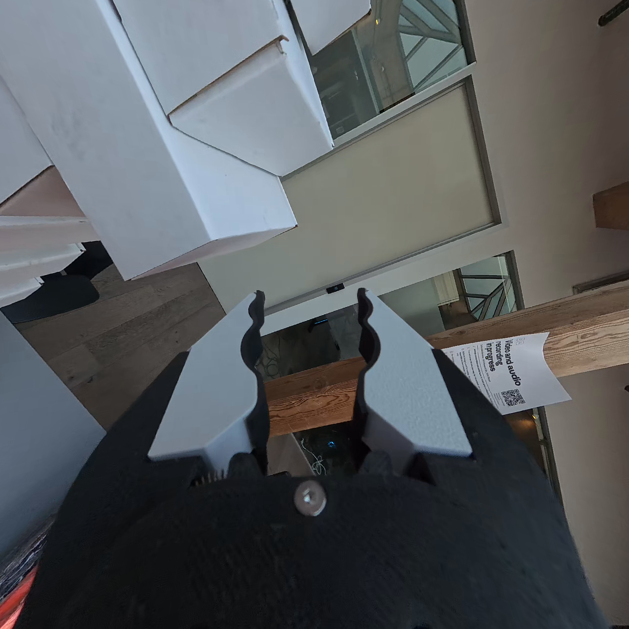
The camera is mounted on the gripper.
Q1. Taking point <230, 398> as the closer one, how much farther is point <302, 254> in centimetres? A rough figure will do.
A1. Something like 216cm.

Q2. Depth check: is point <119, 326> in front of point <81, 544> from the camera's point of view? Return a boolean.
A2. false

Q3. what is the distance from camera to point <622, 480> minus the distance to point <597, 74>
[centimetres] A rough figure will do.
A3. by 95cm

